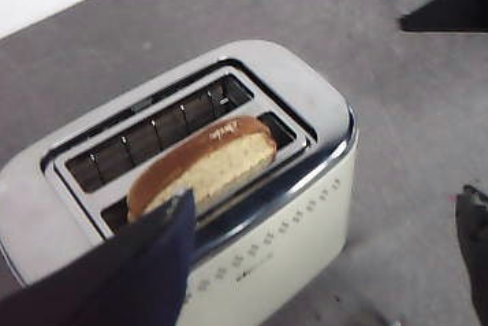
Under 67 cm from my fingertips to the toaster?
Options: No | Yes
Yes
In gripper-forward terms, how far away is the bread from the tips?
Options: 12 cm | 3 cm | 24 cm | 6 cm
24 cm
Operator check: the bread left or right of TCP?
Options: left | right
left
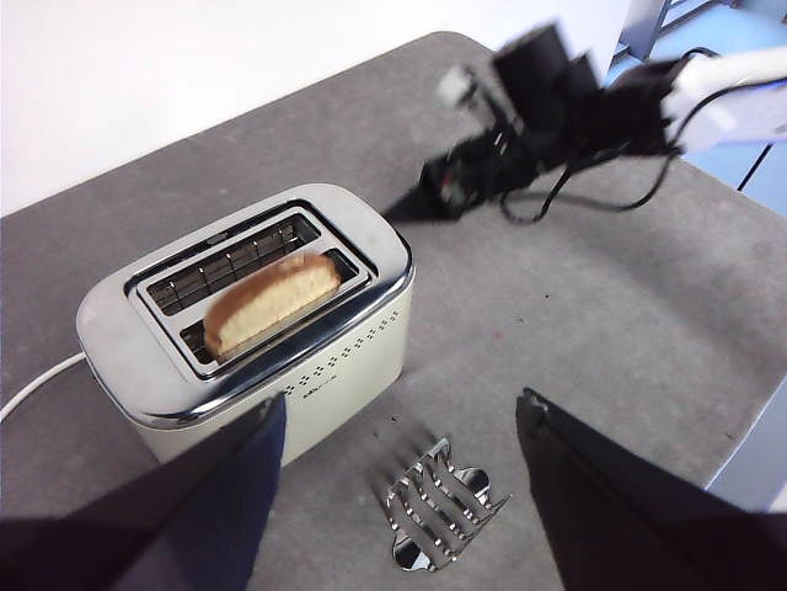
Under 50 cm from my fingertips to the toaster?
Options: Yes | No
Yes
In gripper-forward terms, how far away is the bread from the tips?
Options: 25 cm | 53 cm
25 cm
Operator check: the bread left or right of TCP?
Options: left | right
left
